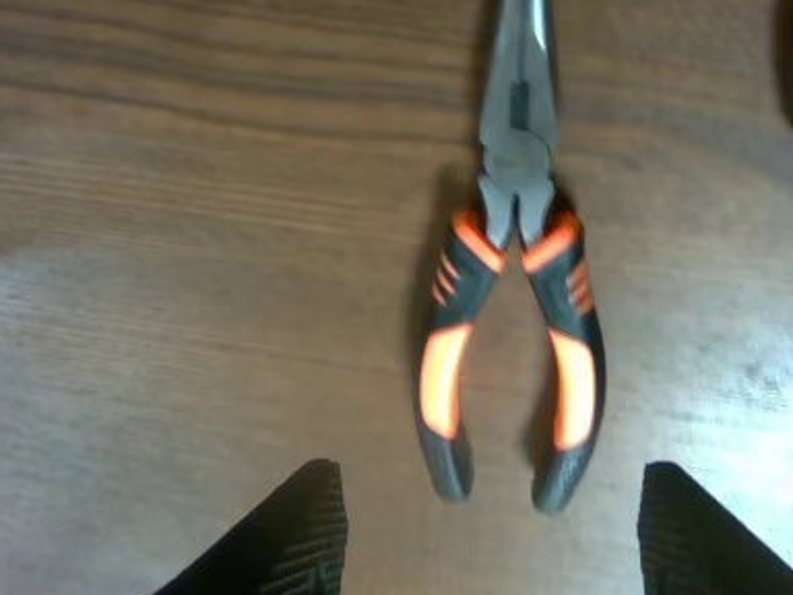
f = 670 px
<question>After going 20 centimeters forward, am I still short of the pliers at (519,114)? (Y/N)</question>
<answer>N</answer>
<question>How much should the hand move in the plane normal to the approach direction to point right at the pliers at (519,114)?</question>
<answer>0.7 centimeters right, 3.3 centimeters up</answer>
